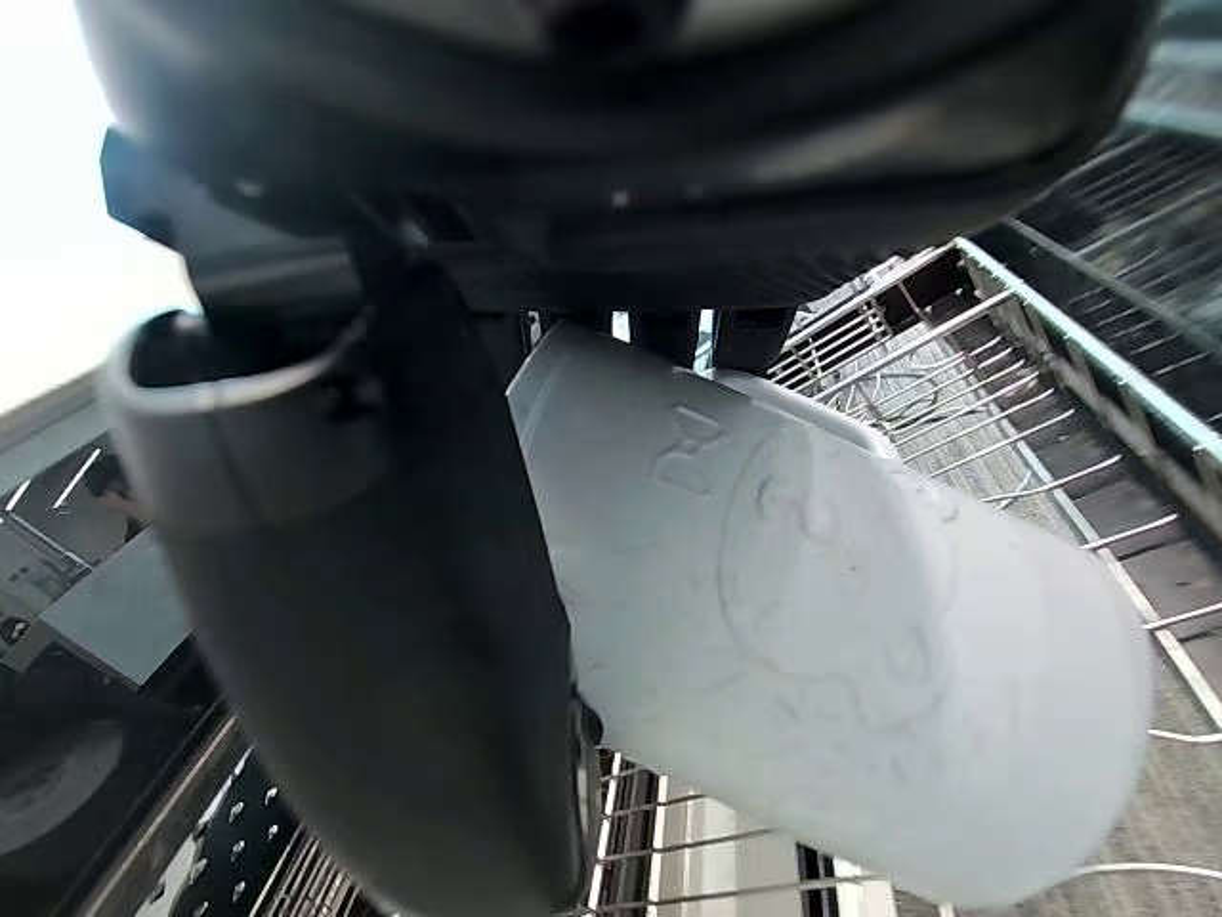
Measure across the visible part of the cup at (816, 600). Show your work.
True size ≈ 5.7 cm
Edge pixels: (722, 799), (885, 456)
Size in pixels = √((885 - 722)² + (799 - 456)²) = 380 px
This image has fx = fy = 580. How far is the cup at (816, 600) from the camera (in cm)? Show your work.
Depth = focal length · true size / size in pixels = 580 · 5.7 / 380 = 8.7 cm
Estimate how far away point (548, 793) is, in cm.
7.2
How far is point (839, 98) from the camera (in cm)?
4.3
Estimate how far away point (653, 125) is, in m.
0.044
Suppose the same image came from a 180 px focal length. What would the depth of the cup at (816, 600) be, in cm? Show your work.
Depth = focal length · true size / size in pixels = 180 · 5.7 / 380 = 2.7 cm
